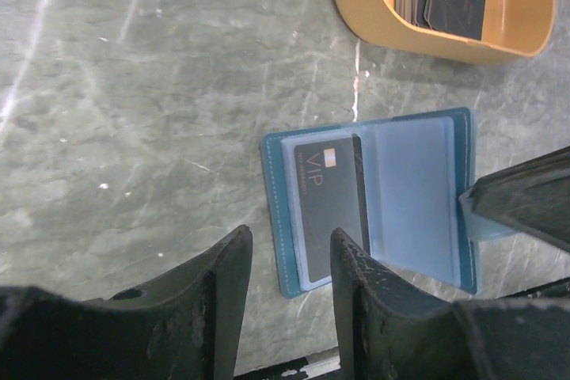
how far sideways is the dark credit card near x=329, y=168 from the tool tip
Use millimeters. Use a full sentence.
To be in line with the dark credit card near x=329, y=168, the fingertips should slide 21 mm right.
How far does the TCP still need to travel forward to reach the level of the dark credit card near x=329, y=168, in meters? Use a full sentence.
In the gripper's forward direction, the gap from the tips to the dark credit card near x=329, y=168 measures 0.067 m.
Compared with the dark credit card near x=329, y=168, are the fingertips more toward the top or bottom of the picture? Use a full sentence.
The fingertips are nearer the bottom of the picture than the dark credit card near x=329, y=168.
